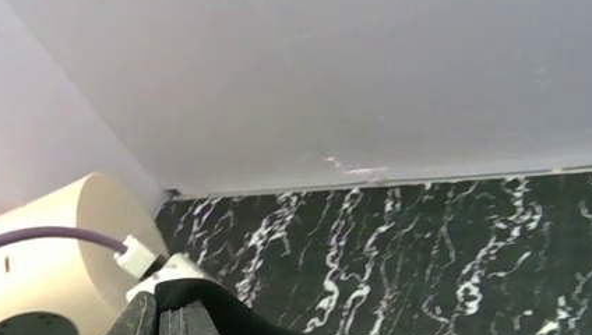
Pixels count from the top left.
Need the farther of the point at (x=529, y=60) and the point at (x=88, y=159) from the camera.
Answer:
the point at (x=88, y=159)
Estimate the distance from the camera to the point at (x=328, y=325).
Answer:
73.9 centimeters
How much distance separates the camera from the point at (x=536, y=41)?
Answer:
69.6 centimeters
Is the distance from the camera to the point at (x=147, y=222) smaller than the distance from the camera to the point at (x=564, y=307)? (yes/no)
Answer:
no
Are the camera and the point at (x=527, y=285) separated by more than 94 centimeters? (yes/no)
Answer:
no
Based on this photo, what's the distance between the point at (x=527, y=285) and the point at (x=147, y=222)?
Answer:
51.0 centimeters
